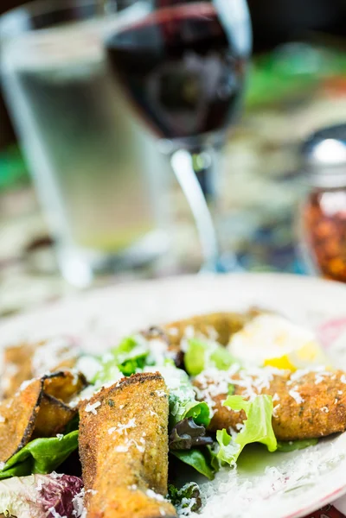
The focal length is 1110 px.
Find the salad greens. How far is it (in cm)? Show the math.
Location: (249, 427)
Opposite edges: (224, 462), (270, 395)
Size in the image = sqrt((270 - 224)^2 + (462 - 395)^2) = 81 px
Actual size ≈ 3.7 cm
Distance from the camera = focal length * actual size / size in the image = 1110 * 3.7 / 81 = 50.7 cm
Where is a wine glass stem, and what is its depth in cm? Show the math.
Location: (197, 197)
Opposite edges: (185, 149), (214, 271)
Size in the image = sqrt((214 - 185)^2 + (271 - 149)^2) = 125 px
Actual size ≈ 8.6 cm
Distance from the camera = focal length * actual size / size in the image = 1110 * 8.6 / 125 = 76.4 cm
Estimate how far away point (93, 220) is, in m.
0.82
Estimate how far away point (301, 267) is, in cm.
73.7
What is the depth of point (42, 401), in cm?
51.2
